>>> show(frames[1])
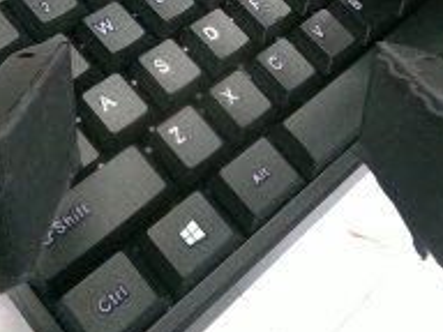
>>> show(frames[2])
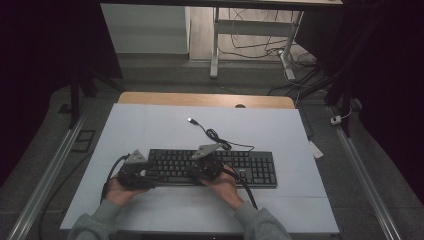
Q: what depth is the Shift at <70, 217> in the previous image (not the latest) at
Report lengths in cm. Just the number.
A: 11.7
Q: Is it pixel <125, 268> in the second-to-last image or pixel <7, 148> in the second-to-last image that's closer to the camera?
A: pixel <7, 148> in the second-to-last image
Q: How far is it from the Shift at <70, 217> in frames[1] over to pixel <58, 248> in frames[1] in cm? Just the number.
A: 0.7
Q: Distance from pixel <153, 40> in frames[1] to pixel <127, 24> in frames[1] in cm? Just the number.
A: 0.9
